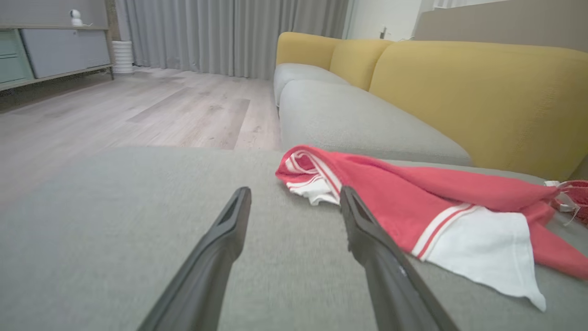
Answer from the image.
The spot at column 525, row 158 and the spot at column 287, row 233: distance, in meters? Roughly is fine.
0.80 m
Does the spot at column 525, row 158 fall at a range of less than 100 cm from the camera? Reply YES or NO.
YES
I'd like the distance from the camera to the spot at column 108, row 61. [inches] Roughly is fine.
88 in
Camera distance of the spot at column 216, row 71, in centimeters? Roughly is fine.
345 cm
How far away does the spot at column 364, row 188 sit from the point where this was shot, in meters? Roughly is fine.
0.28 m
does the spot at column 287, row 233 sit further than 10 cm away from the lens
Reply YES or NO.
YES
